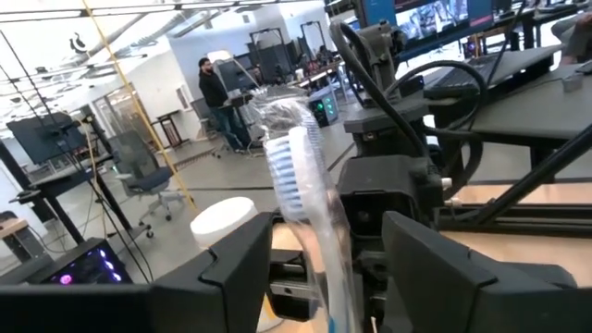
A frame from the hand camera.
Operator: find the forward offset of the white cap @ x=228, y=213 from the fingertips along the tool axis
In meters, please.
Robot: Close to 0.327 m.
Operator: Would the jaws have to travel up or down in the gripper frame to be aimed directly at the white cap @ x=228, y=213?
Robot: You'd move down.
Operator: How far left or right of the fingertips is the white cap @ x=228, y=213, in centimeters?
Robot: Close to 12.2 cm left.
